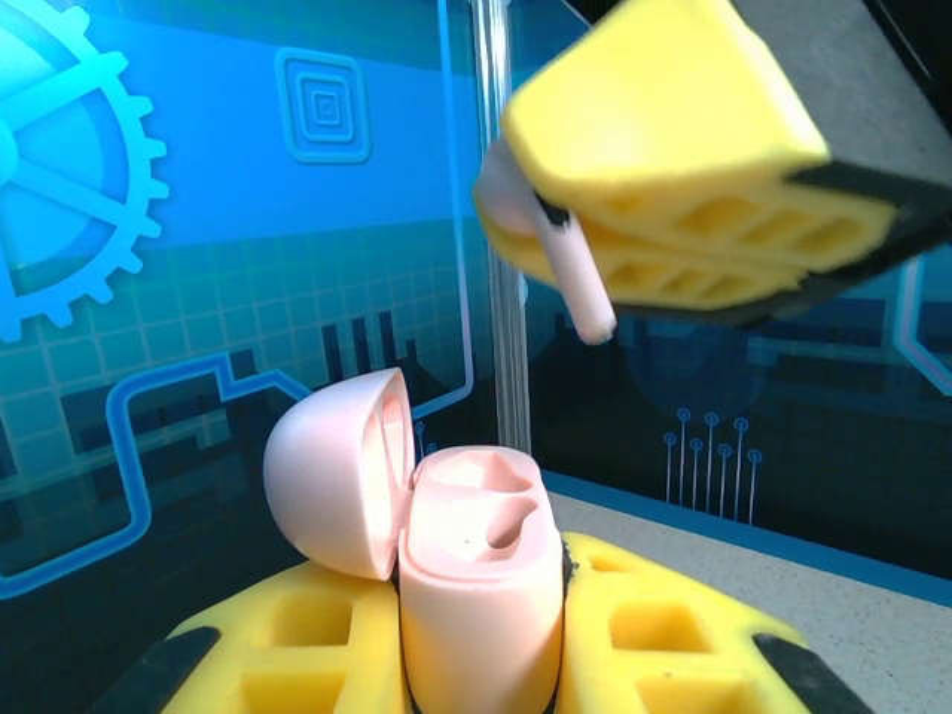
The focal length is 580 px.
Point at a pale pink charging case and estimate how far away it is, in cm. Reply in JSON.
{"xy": [467, 521], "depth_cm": 7.5}
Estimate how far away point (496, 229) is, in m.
0.09
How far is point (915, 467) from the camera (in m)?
0.61
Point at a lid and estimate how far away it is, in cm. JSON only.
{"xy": [338, 454], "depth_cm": 6.6}
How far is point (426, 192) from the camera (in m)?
0.77
